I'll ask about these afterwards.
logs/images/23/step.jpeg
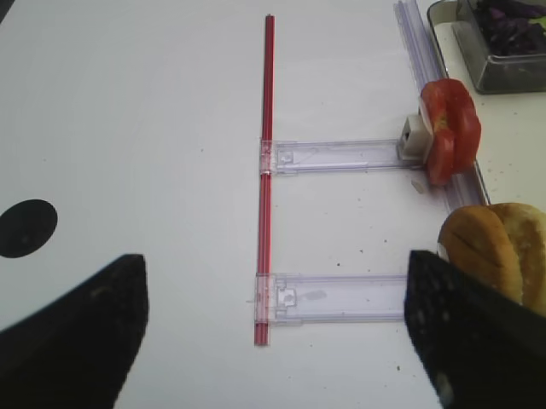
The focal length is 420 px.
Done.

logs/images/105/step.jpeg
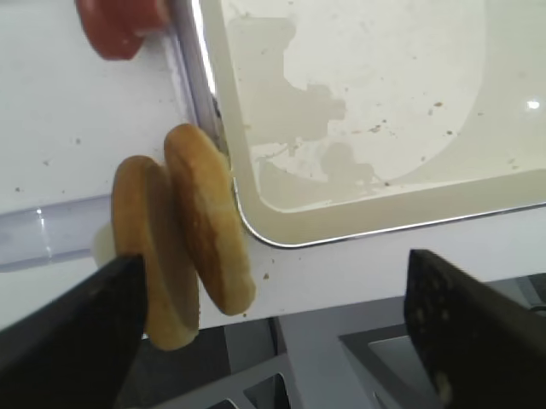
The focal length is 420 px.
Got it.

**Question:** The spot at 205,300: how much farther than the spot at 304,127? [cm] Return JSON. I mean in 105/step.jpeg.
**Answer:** {"value_cm": 3.6}

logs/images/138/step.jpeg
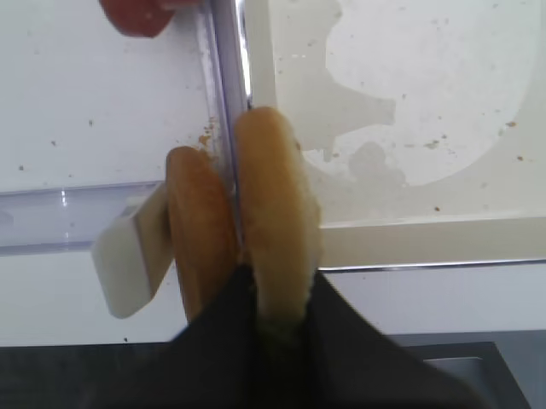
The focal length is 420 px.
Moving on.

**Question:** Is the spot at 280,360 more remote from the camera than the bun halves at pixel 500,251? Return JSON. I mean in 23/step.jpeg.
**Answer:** {"value": true}

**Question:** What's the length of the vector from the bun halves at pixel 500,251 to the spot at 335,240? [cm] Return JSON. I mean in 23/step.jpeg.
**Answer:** {"value_cm": 13.6}

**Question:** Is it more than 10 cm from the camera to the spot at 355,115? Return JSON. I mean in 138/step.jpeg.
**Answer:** {"value": true}

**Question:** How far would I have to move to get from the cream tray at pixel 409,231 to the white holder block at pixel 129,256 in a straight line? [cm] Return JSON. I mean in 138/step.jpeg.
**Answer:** {"value_cm": 13.0}

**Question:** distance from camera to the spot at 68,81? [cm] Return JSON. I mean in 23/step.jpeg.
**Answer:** {"value_cm": 49.3}

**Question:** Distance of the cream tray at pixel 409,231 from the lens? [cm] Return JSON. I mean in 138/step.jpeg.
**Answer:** {"value_cm": 20.5}

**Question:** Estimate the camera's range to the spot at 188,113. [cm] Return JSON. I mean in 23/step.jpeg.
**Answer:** {"value_cm": 45.0}

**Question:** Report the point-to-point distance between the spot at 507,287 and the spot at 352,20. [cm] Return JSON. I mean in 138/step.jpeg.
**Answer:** {"value_cm": 15.9}

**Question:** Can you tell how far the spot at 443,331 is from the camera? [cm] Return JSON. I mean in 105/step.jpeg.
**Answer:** {"value_cm": 9.8}

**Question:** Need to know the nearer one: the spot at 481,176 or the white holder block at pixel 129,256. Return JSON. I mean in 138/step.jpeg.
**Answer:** {"value": "white holder block at pixel 129,256"}

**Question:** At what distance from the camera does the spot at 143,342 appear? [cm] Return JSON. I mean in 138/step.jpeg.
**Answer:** {"value_cm": 25.7}

